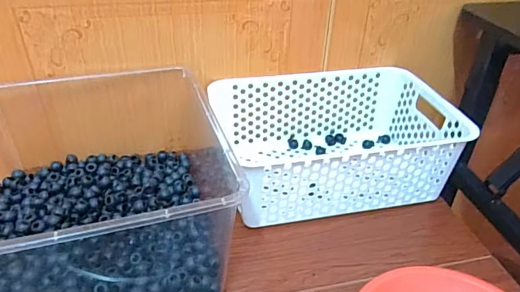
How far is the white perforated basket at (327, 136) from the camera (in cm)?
57.2
